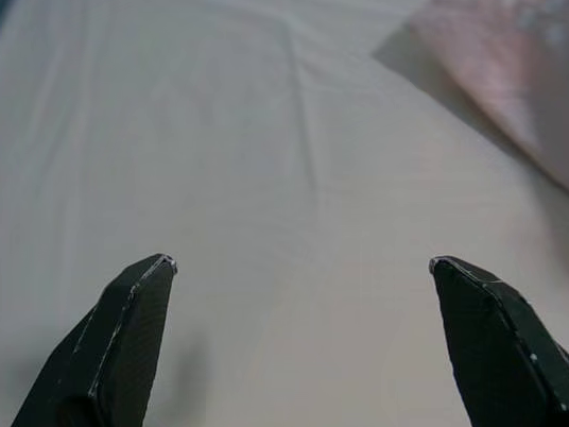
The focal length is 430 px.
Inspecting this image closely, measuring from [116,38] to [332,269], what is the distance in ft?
1.477

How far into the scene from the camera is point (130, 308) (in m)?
0.081

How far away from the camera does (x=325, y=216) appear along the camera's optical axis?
1.300ft

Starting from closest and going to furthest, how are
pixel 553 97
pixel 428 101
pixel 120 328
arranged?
pixel 120 328 < pixel 553 97 < pixel 428 101

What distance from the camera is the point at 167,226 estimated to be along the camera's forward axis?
0.412m

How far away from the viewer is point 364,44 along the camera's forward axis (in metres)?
0.528

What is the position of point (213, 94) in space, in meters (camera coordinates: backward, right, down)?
(-0.504, -0.083, -0.139)

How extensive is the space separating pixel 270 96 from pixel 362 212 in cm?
18.8

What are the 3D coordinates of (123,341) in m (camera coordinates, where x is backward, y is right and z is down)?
(-0.075, -0.029, 0.023)

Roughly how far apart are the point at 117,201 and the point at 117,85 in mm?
179

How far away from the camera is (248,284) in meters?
0.368

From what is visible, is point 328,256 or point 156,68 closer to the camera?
point 328,256

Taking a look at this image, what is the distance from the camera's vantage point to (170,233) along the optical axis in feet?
1.338

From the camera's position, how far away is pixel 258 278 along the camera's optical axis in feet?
1.212

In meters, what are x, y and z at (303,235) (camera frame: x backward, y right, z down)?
(-0.388, 0.016, 0.020)

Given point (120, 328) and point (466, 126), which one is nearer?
point (120, 328)

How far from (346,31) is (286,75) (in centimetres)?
10.8

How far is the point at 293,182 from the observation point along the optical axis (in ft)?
1.383

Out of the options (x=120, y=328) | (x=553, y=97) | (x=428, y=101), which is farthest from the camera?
(x=428, y=101)

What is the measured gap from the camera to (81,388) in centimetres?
6.5

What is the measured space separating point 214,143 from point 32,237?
0.207 m

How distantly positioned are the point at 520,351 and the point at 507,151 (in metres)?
0.386

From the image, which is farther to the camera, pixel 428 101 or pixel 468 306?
pixel 428 101
